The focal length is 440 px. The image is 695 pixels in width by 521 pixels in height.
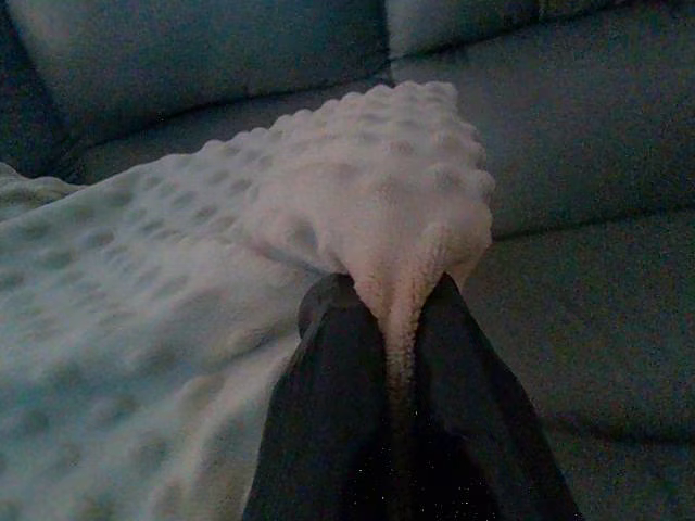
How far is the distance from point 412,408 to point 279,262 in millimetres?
54

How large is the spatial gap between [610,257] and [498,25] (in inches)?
12.63

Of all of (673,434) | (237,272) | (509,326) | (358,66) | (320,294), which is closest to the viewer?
(320,294)

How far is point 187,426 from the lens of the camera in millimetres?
94

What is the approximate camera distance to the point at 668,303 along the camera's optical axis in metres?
0.448

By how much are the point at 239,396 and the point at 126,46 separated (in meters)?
0.643

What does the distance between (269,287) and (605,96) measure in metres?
0.582

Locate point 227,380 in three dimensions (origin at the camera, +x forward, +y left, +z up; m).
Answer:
(0.101, 0.028, -0.029)

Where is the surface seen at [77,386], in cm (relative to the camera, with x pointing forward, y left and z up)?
(10.4, 6.5, -3.1)

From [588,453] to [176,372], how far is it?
368mm

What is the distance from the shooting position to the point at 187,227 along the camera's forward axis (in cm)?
15.1

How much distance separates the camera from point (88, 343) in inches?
4.25

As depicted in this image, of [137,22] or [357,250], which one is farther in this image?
[137,22]

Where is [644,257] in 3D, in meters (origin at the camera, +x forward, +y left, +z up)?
(0.511, -0.347, -0.002)

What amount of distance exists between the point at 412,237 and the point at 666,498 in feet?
1.197

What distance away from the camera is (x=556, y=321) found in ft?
1.516

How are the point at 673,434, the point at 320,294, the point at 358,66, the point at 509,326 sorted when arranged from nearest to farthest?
the point at 320,294, the point at 673,434, the point at 509,326, the point at 358,66

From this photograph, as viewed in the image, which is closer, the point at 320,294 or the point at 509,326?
the point at 320,294

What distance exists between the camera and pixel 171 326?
0.105m

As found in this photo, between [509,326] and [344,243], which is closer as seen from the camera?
[344,243]

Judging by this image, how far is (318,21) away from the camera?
1.841 feet

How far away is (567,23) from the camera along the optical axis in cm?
54.2

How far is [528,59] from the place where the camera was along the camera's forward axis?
54.9cm
